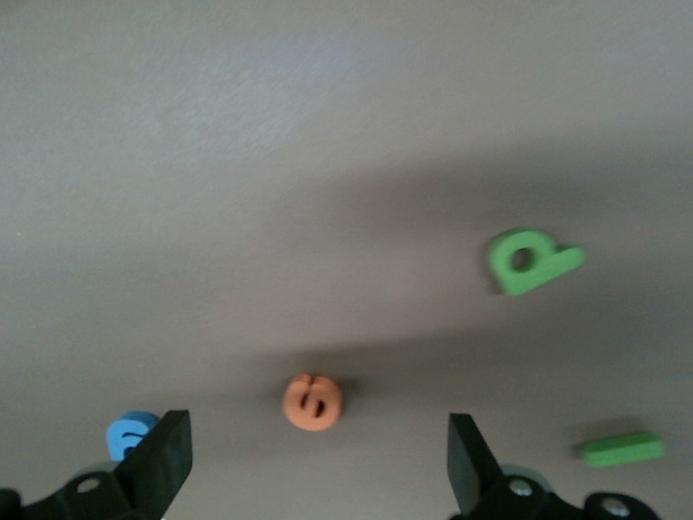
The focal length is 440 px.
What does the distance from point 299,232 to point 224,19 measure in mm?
87

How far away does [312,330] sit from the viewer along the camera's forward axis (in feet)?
0.647

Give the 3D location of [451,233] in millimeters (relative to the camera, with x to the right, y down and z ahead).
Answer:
(44, -11, 181)

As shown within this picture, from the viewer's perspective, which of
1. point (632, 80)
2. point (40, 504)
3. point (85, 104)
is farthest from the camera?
point (85, 104)

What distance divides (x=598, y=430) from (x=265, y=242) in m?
0.174

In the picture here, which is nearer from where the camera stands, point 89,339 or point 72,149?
point 72,149

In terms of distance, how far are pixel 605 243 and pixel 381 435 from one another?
5.16 inches

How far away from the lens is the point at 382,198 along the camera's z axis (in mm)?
180

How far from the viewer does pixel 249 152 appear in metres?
0.180

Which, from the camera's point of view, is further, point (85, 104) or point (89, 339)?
point (89, 339)

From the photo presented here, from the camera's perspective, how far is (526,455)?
0.667 feet

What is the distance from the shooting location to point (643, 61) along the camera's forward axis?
159 millimetres

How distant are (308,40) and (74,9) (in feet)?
0.308

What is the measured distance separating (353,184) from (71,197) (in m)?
0.124

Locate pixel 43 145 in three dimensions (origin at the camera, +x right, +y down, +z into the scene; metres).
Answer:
(-0.129, -0.049, 0.187)

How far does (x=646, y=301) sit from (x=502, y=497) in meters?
0.127

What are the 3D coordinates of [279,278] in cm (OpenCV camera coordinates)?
(-2.9, 0.8, 19.2)

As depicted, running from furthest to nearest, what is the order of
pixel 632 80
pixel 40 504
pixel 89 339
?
1. pixel 89 339
2. pixel 632 80
3. pixel 40 504

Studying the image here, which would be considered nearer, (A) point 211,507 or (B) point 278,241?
(B) point 278,241

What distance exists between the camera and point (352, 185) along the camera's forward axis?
0.590 feet

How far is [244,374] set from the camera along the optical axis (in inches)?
8.10

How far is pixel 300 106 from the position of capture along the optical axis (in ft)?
0.571

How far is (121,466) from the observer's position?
0.115 m
